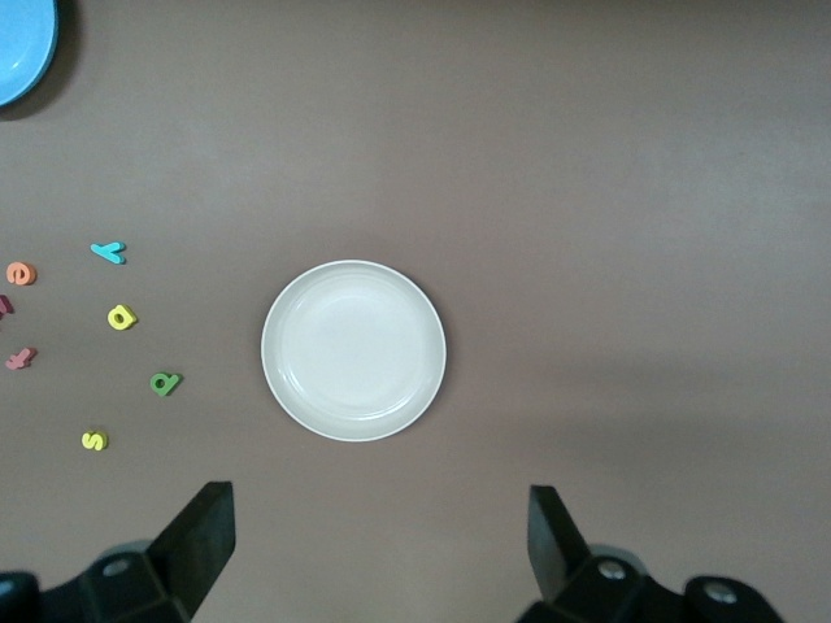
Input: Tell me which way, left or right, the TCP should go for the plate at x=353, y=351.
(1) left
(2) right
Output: (1) left
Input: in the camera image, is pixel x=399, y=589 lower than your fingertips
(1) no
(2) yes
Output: (2) yes
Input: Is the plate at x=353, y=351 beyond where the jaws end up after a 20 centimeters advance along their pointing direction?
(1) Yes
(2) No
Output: (1) Yes
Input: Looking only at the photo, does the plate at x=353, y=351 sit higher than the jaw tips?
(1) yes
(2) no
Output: (1) yes
